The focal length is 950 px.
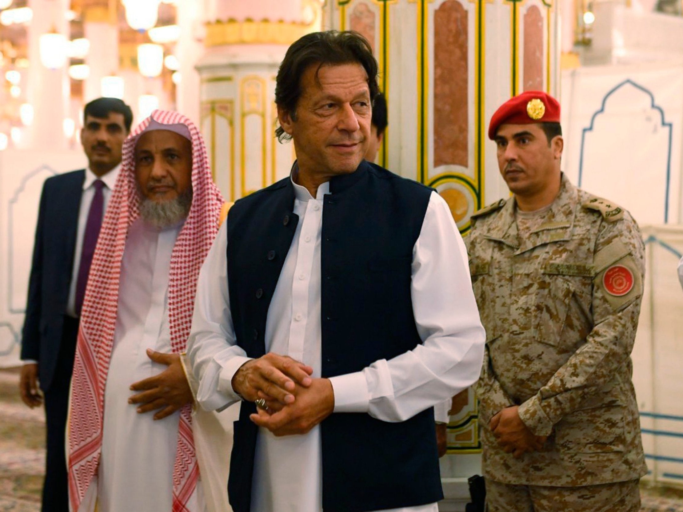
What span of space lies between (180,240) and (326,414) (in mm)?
1038

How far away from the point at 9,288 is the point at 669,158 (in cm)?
597

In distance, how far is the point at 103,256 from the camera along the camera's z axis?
109 inches

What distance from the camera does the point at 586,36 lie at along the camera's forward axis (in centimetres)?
1285

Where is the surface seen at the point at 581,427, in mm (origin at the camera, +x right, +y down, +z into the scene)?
(665, 474, 2637)

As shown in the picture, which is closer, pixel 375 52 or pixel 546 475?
pixel 546 475

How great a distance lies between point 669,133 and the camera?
562cm

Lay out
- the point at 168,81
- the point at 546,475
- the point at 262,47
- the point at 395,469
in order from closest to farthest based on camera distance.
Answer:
the point at 395,469
the point at 546,475
the point at 262,47
the point at 168,81

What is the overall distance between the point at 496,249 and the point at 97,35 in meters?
11.8

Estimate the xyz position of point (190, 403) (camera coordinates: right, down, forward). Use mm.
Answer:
(-408, 398, 2570)

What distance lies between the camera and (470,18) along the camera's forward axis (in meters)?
3.25

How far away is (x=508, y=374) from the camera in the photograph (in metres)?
2.73

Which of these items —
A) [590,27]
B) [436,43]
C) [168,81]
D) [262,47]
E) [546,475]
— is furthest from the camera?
[168,81]

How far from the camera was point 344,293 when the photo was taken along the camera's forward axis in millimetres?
1851

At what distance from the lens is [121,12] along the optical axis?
615 inches

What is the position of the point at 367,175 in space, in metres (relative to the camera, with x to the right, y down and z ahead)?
(0.05, -0.17, 1.98)

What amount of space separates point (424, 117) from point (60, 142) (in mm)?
8673

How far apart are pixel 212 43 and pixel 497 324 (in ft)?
18.9

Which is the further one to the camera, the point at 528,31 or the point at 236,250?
the point at 528,31

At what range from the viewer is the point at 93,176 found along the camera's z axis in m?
3.82

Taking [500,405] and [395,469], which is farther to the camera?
[500,405]

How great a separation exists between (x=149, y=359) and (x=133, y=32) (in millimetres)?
15876

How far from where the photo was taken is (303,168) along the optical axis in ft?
6.64
